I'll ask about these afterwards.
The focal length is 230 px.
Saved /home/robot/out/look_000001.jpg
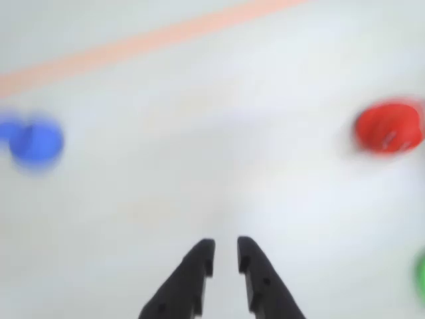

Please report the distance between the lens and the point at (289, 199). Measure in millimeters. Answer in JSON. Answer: {"result_mm": 244}
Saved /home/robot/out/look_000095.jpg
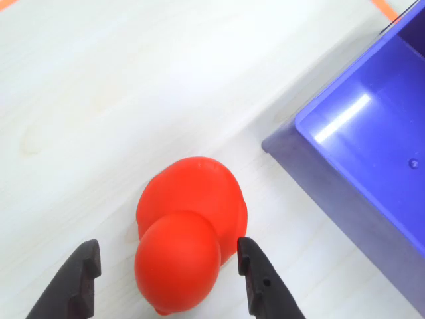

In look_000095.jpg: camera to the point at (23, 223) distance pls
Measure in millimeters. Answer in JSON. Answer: {"result_mm": 96}
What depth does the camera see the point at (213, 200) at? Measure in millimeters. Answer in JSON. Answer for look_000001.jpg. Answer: {"result_mm": 251}
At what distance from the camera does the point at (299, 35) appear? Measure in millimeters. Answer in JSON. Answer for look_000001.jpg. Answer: {"result_mm": 277}
